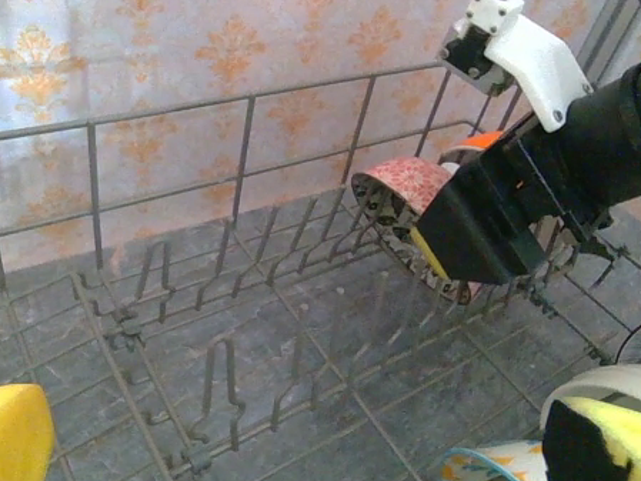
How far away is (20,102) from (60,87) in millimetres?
28

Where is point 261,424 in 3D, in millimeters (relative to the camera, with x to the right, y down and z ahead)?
(-39, 123, 377)

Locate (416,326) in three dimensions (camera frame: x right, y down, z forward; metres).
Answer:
(0.079, 0.071, 0.473)

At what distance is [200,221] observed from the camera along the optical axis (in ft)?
1.69

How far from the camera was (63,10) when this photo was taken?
341mm

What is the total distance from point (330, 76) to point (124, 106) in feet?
0.62

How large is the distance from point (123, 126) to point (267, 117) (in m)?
0.13

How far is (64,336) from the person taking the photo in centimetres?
39.5

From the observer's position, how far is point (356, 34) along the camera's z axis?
489mm

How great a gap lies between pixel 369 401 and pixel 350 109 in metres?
0.28

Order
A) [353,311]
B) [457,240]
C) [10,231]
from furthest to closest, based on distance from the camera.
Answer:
1. [353,311]
2. [10,231]
3. [457,240]

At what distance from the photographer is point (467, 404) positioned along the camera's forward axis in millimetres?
425

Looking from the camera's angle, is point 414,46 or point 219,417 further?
point 414,46

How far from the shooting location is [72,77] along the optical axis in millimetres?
371

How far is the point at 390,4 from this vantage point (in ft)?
1.60

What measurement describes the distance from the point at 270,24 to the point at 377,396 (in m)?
0.29

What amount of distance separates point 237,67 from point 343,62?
0.11m

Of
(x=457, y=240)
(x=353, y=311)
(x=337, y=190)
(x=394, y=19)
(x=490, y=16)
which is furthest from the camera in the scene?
(x=337, y=190)

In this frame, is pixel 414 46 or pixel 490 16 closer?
pixel 490 16

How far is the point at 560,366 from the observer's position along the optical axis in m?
0.47

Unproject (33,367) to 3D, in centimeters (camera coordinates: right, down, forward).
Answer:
(-19.0, 8.4, 36.3)

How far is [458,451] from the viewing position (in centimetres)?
28.2

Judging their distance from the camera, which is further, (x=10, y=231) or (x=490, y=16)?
(x=10, y=231)
